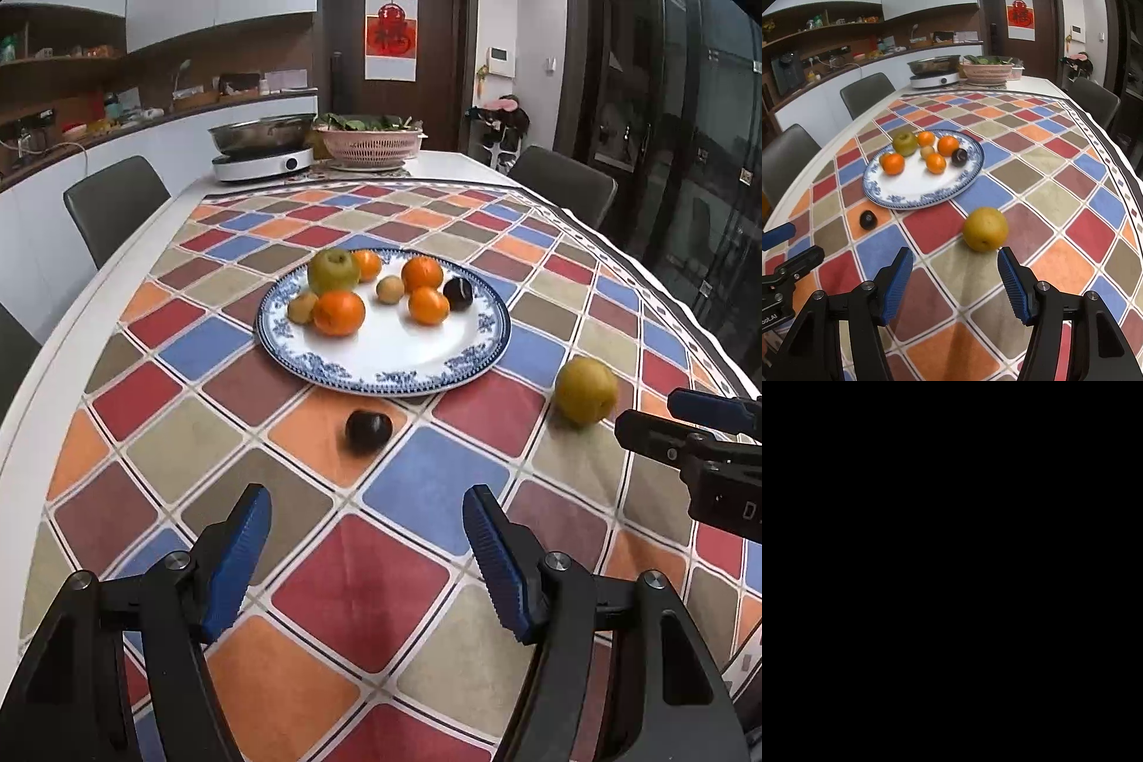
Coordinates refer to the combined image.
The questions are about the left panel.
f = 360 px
farther from camera (the spot at pixel (600, 619) vs the spot at pixel (446, 683))	the spot at pixel (446, 683)
farther from camera (the spot at pixel (387, 444) vs the spot at pixel (567, 286))	the spot at pixel (567, 286)
farther from camera (the spot at pixel (553, 421) vs the spot at pixel (348, 578))	the spot at pixel (553, 421)
the spot at pixel (385, 559) distance from viewpoint	167 mm
direct distance the spot at pixel (553, 421)–the spot at pixel (446, 683)	186 mm
